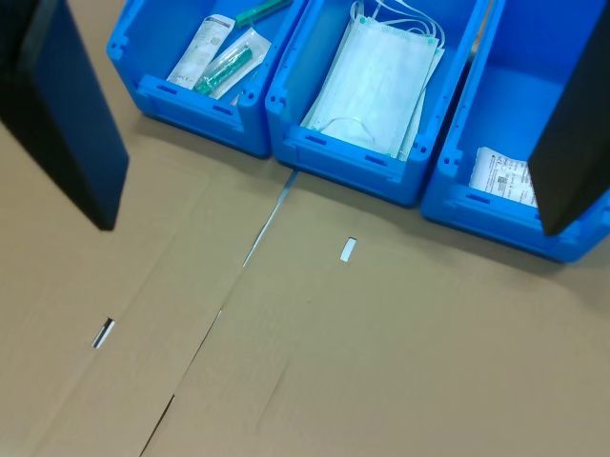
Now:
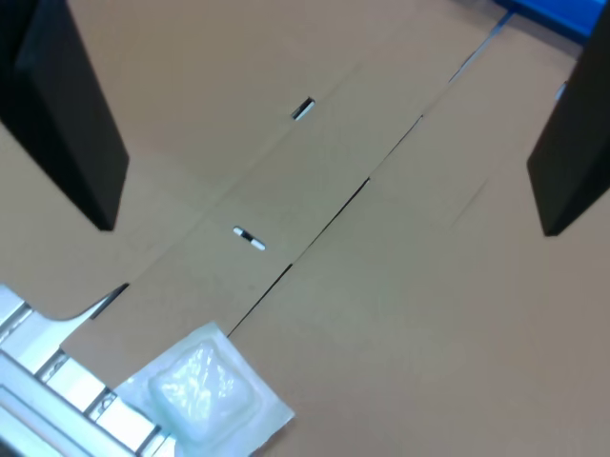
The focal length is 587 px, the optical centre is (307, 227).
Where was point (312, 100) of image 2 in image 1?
[111, 320]
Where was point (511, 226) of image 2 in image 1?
[312, 411]
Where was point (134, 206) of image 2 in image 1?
out of view
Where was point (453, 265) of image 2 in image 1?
out of view
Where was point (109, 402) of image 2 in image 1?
out of view
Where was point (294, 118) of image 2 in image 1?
[94, 347]
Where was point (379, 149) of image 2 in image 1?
[182, 358]
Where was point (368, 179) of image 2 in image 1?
[173, 396]
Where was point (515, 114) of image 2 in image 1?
[307, 285]
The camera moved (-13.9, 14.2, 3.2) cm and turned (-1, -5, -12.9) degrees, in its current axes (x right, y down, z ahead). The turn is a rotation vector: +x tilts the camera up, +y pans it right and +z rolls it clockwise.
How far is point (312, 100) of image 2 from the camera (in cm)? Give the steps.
Match in image 1: (111, 320)
Lens distortion: small
Corrected for the turn = (111, 320) rotated by (1, 5, 12.9) degrees = (152, 268)
Shift in y = 268 - 100 = 168 px
Pixels from centre = 268 - 227 = 41 px
Depth = (focal length · move down - pixels from centre · move ahead) / shift = (587 · 14.2 - 41 · 3.2) / 168 = (8335.4 - 131.2) / 168 = 8204.2 / 168 = 48.8 cm
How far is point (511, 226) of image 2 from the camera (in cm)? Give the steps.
Match in image 1: (312, 411)
Lens distortion: small
Corrected for the turn = (312, 411) rotated by (1, 5, 12.9) degrees = (323, 402)
Shift in x = 323 - 511 = -188 px
Pixels from centre = 323 - 307 = 16 px
Depth = (focal length · move right - pixels from centre · move ahead) / shift = (587 · (-13.9) - 16 · 3.2) / (-188) = (-8159.3 - 51.2) / (-188) = -8210.5 / (-188) = 43.7 cm
